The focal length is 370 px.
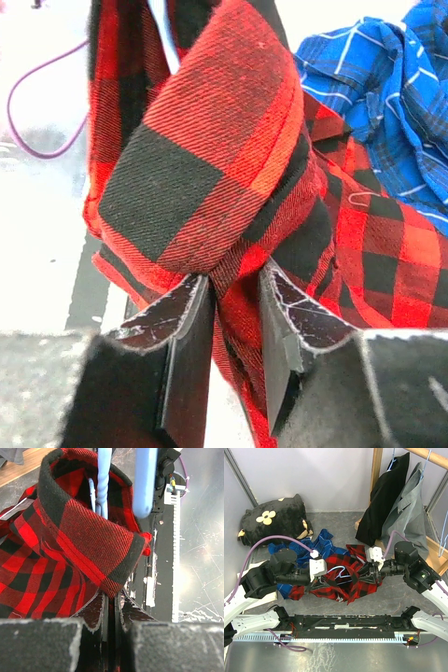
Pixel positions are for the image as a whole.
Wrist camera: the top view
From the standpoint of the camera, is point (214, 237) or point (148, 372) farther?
point (214, 237)

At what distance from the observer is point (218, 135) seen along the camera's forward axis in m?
0.117

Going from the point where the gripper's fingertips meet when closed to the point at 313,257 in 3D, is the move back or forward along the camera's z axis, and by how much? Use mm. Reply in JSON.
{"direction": "forward", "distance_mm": 24}

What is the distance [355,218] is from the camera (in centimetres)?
37.0

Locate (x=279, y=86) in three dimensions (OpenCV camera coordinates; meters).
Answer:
(0.019, -0.047, 0.124)

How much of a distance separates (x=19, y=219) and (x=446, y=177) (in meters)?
0.550

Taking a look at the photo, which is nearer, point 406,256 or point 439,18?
point 406,256

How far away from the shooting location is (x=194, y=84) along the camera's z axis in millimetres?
114

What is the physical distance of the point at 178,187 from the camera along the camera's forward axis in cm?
11.8

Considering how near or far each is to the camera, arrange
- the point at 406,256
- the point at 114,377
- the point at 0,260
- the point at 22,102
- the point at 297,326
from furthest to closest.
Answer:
1. the point at 22,102
2. the point at 0,260
3. the point at 406,256
4. the point at 297,326
5. the point at 114,377

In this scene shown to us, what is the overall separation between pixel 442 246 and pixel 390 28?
284mm

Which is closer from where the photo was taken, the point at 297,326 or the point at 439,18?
the point at 297,326

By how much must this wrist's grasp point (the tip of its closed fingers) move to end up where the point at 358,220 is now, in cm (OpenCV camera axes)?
(13.4, -2.1, 22.0)

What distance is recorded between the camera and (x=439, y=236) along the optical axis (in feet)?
1.216

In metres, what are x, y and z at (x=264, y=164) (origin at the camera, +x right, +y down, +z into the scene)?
(0.014, -0.020, 0.123)

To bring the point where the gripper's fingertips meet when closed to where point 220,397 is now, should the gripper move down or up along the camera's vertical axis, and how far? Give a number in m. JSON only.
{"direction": "down", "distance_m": 0.166}

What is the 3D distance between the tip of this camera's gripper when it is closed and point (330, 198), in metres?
0.249

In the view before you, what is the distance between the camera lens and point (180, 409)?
66mm

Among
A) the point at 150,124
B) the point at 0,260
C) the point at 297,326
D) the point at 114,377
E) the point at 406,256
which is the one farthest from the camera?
the point at 0,260

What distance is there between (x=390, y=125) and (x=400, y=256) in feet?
0.659

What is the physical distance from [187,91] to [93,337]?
9.5cm

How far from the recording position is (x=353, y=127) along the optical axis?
499 millimetres

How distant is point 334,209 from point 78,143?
14.83 inches

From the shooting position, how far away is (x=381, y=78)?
1.591ft

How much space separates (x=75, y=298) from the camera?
0.433 metres

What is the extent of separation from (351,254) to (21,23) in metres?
0.687

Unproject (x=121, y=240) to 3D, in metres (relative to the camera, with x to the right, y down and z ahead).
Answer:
(-0.035, 0.006, 0.126)
